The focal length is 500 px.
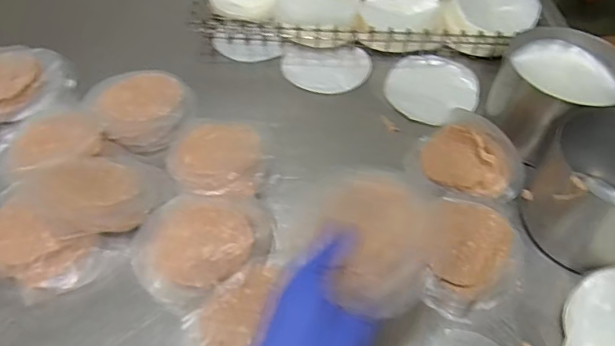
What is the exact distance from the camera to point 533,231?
1.680 feet

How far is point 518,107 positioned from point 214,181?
360mm

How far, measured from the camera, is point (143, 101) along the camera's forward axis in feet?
2.023

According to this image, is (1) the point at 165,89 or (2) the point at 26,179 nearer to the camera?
(2) the point at 26,179

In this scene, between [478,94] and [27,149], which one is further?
[478,94]

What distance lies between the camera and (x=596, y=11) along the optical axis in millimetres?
2116

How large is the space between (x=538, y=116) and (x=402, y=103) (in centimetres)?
17.4

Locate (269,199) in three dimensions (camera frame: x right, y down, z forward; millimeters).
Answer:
(-41, 28, 550)

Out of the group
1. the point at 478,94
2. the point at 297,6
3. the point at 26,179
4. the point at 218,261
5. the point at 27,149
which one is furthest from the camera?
the point at 297,6

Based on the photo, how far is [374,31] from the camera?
2.224 ft

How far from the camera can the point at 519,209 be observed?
531mm

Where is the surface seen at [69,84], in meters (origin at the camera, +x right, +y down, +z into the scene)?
(-0.319, -0.120, 0.693)

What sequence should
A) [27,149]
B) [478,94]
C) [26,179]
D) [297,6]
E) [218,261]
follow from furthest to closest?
[297,6] → [478,94] → [27,149] → [26,179] → [218,261]

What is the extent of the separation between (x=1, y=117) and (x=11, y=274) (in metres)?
0.254

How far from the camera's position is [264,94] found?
2.189 feet

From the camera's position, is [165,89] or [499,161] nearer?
[499,161]

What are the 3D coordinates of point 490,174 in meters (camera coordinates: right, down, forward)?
(0.206, 0.002, 0.543)

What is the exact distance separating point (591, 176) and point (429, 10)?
341mm

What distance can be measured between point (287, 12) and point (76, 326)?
48.7cm

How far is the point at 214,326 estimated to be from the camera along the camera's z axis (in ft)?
1.457

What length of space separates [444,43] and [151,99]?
401mm

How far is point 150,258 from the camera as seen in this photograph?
0.501 m

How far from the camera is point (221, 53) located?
0.721 metres
